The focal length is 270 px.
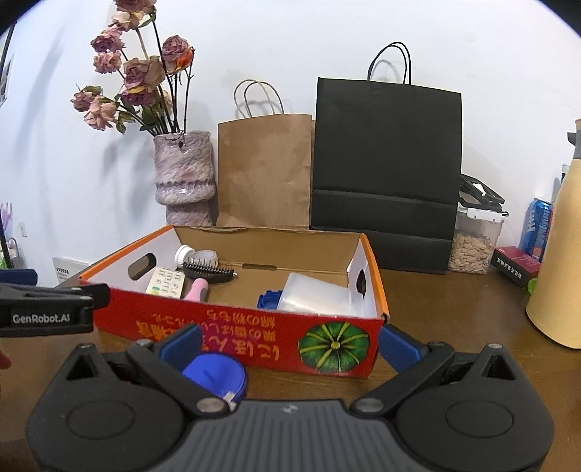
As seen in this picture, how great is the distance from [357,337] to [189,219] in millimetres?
443

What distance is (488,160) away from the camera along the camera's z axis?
0.433 meters

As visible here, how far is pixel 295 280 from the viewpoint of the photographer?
277 mm

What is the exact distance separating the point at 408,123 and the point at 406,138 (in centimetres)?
2.6

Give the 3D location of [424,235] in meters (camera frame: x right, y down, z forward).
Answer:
(0.225, -0.046, 0.419)

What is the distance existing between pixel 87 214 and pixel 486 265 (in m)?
1.145

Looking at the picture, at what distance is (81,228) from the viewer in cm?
76.6

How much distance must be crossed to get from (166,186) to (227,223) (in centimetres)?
15.0

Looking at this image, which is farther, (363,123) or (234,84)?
(234,84)

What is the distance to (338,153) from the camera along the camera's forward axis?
1.351 feet

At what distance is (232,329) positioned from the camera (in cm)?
22.0

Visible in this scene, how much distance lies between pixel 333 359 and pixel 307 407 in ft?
0.569

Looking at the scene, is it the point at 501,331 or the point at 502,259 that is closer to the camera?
the point at 501,331

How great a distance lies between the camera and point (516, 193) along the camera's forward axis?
1.438ft

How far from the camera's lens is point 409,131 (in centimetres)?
36.9

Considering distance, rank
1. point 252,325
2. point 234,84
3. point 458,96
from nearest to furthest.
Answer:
point 252,325
point 458,96
point 234,84

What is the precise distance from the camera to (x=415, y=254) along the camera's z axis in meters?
0.432

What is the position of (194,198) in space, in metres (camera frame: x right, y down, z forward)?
(-0.193, -0.127, 0.500)

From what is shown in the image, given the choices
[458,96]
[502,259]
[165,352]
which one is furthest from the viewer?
[502,259]

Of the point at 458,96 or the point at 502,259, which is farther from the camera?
the point at 502,259

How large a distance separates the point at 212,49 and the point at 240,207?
0.399m

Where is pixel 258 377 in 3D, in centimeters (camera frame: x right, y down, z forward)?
(-3.0, 10.4, 22.8)

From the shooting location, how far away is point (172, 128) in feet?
1.557
